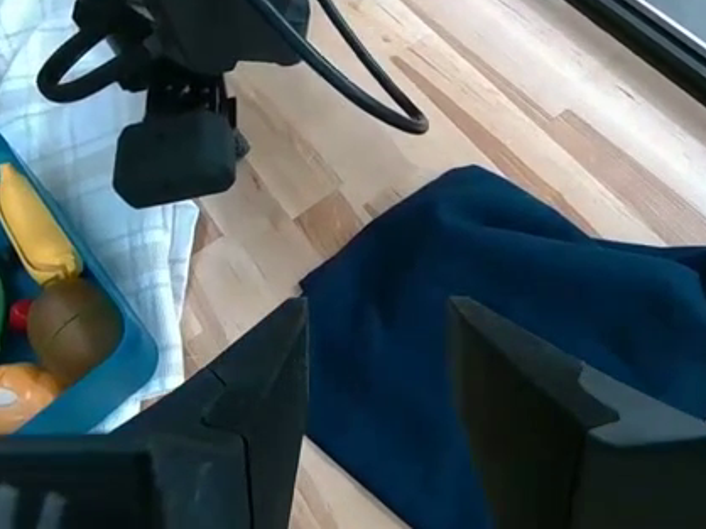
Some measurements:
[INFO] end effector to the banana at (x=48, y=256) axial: 0.20 metres
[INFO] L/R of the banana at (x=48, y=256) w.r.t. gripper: Left
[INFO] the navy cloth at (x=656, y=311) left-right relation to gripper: Right
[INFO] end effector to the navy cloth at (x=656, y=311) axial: 0.16 metres
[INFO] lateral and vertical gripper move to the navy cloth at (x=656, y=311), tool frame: Right: 0.16 metres, down: 0.09 metres
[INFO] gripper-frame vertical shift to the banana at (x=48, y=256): Down: 0.07 metres
